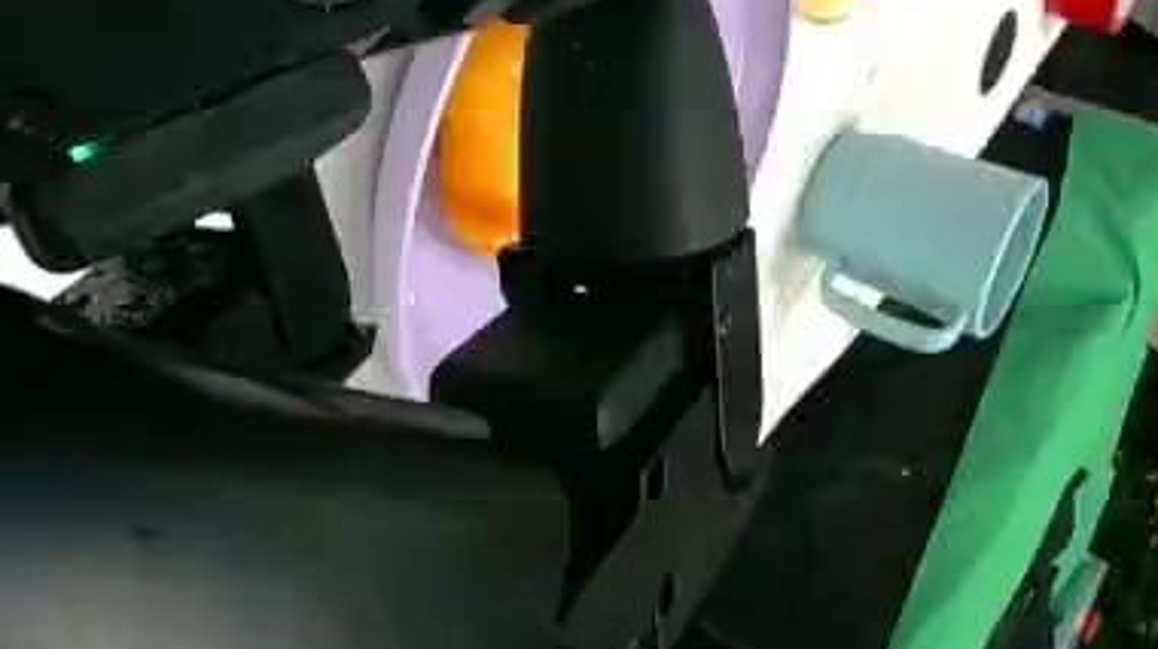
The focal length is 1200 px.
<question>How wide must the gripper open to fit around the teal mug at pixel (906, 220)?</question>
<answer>Looks like 11 cm.</answer>
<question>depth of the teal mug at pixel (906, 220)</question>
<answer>About 54 cm.</answer>
